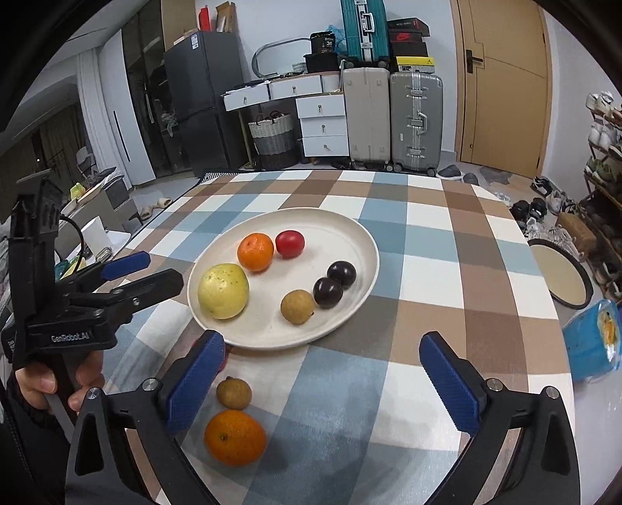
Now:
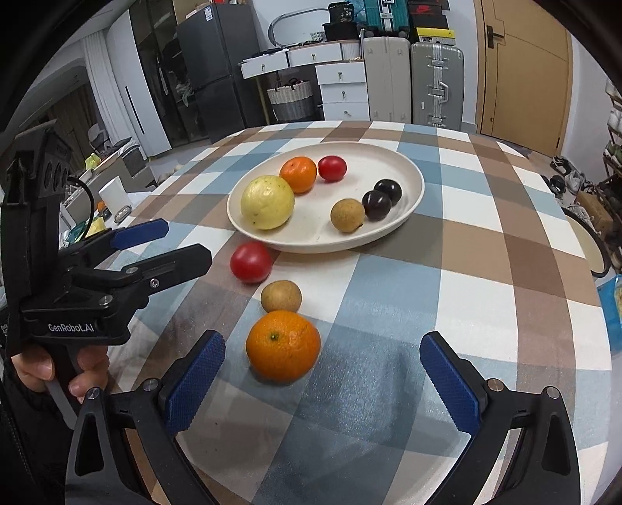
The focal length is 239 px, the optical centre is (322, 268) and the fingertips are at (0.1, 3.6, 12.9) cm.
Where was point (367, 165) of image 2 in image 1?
[325, 239]
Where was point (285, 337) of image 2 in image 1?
[232, 438]
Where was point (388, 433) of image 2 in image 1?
out of view
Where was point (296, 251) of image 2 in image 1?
[248, 347]
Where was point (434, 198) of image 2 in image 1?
[392, 273]
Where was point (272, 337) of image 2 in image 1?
[222, 438]
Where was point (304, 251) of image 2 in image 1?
[255, 347]
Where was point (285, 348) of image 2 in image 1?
[234, 446]
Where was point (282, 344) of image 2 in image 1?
[230, 443]
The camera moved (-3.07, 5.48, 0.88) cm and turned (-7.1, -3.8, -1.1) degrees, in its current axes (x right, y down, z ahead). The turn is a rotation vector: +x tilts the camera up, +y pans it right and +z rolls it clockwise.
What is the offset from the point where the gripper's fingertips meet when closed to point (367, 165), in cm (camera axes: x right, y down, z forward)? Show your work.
Match in image 1: (325, 239)
Lens distortion: too large to triangulate
Depth by eye ~ 28.8 cm
Right of the camera ~ 6.0 cm
Down from the camera ~ -13.5 cm
From the fingertips = (right, down, depth) - fingertips = (6.0, -13.5, 28.8) - (0.1, 3.6, 12.9) = (5.9, -17.1, 15.9) cm
Would the fingertips close on that exact spot? no
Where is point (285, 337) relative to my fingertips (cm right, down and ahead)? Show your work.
Match in image 1: (232, 438)
Lens distortion: too large to triangulate
Depth by eye ~ 12.2 cm
Right of the camera = (x - centre x) * depth / focal length = (285 - 322) * 12.2 / 239 = -1.9 cm
Down from the camera = (y - centre y) * depth / focal length = (337 - 268) * 12.2 / 239 = 3.5 cm
From the fingertips = (right, down, depth) - fingertips = (-1.9, 3.5, 12.2) - (0.1, 3.6, 12.9) = (-2.0, -0.1, -0.7) cm
Would the fingertips close on that exact spot? maybe
